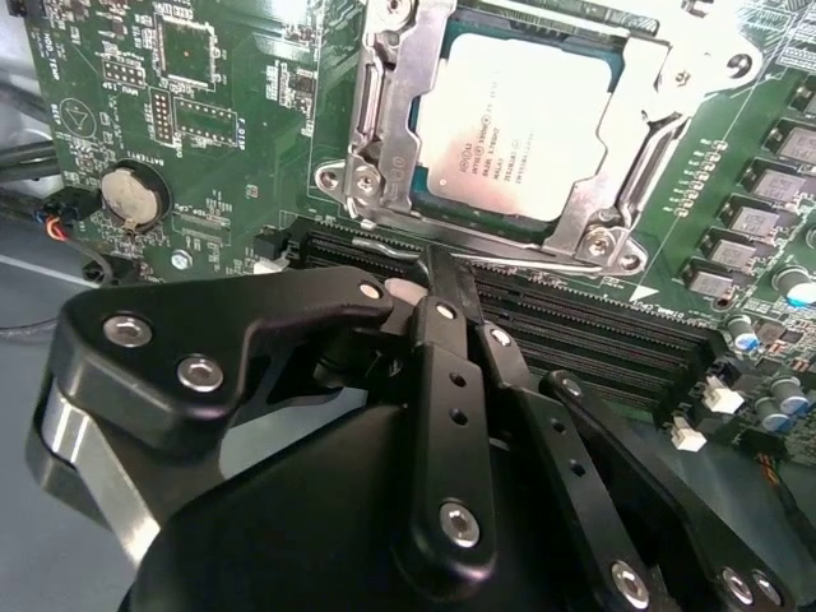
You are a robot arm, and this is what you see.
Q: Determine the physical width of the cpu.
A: ~4.7cm
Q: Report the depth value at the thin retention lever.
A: ~16.1cm
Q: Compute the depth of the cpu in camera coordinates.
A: ~12.9cm
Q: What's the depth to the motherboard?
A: ~15.4cm
